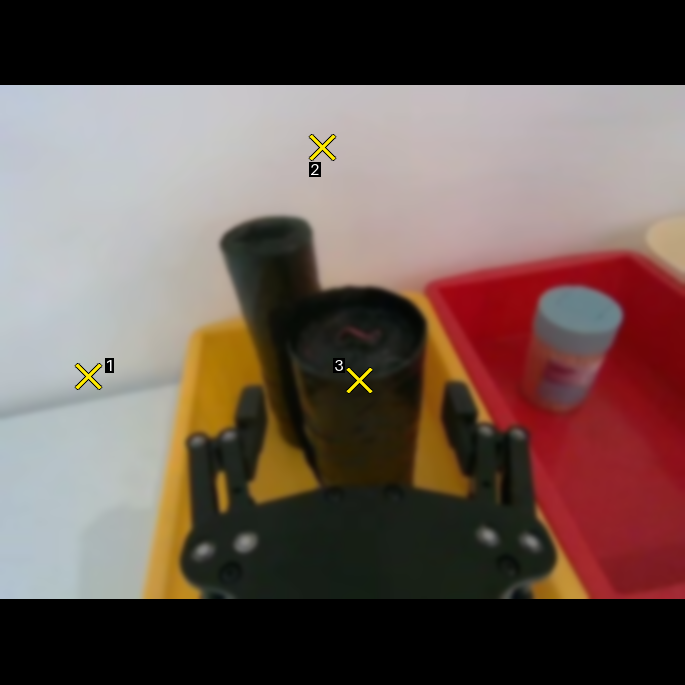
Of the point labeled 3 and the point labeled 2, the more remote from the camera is the point labeled 2.
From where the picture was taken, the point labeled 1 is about 39.5cm away.
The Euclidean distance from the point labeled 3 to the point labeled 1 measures 35.9cm.
